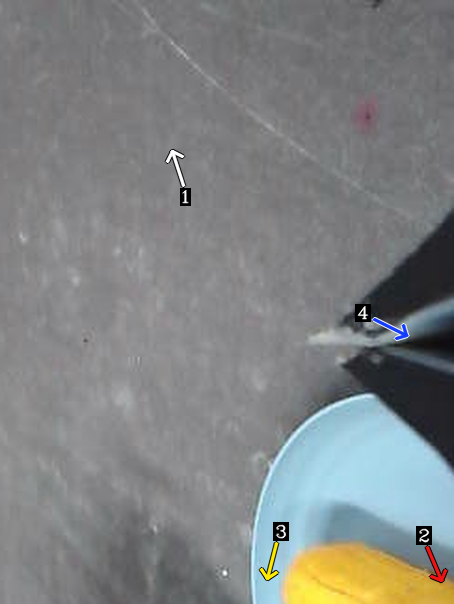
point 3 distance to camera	34.6 cm
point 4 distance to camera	10.8 cm
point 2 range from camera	27.9 cm
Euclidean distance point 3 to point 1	20.0 cm
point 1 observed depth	40.3 cm
